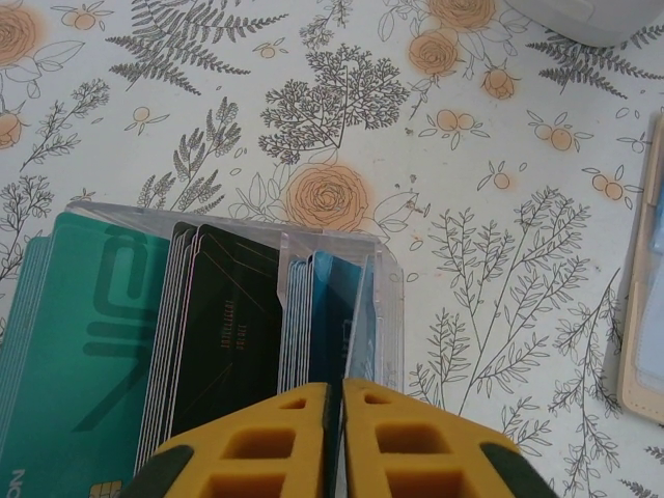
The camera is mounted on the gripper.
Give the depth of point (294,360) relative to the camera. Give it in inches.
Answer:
Point (294,360) has a depth from the camera of 5.0in.
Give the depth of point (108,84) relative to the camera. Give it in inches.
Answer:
Point (108,84) has a depth from the camera of 8.2in.
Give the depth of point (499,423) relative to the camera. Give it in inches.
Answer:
Point (499,423) has a depth from the camera of 6.8in.
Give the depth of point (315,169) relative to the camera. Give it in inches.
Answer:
Point (315,169) has a depth from the camera of 7.9in.
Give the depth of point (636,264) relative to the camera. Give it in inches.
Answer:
Point (636,264) has a depth from the camera of 7.6in.
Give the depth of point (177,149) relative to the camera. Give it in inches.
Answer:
Point (177,149) has a depth from the camera of 7.9in.
